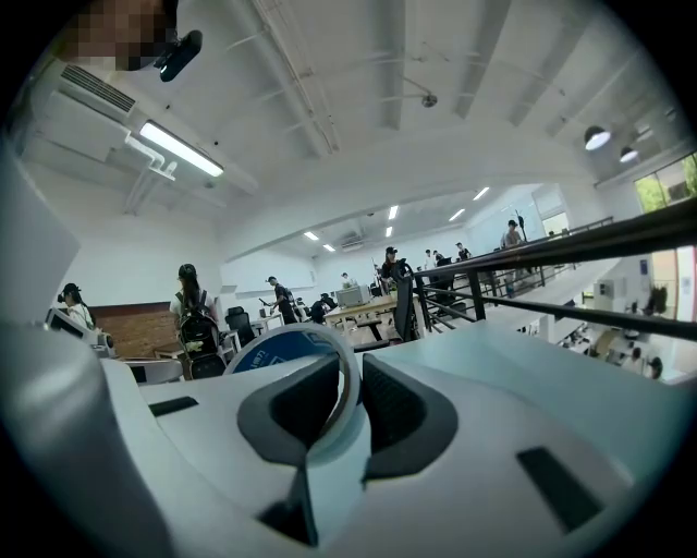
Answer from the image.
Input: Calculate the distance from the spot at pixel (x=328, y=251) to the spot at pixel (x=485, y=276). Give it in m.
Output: 4.32
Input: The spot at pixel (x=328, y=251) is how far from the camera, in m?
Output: 5.34
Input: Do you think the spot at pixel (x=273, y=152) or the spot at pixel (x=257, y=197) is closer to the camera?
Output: spot at pixel (x=273, y=152)
